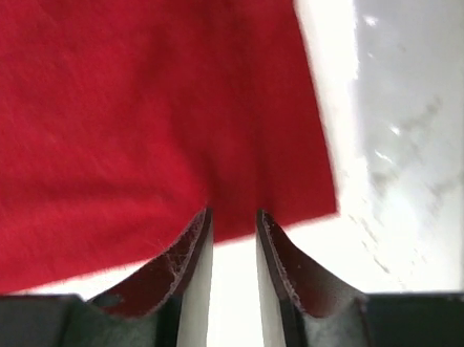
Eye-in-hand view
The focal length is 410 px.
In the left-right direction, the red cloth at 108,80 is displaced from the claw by 1.6 in to the left.
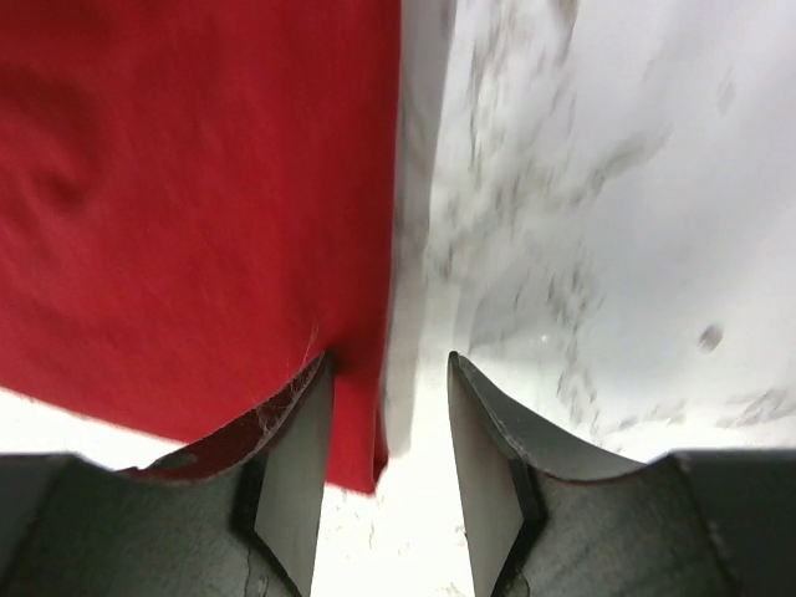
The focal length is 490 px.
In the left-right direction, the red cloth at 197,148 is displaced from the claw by 2.2 in to the left.
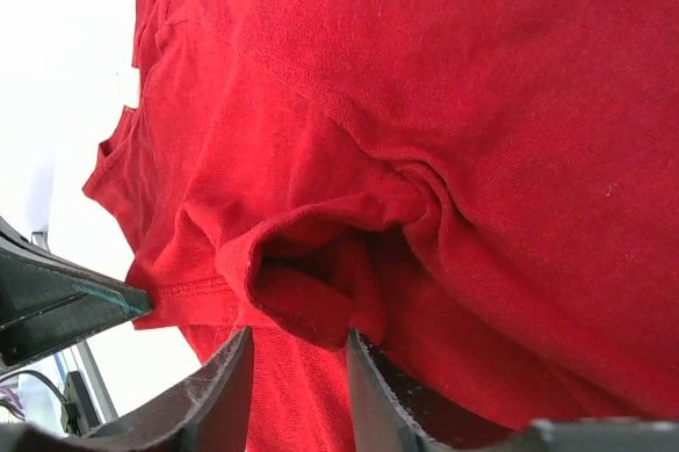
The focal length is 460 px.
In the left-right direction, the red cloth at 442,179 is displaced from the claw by 1.7 in to the right.
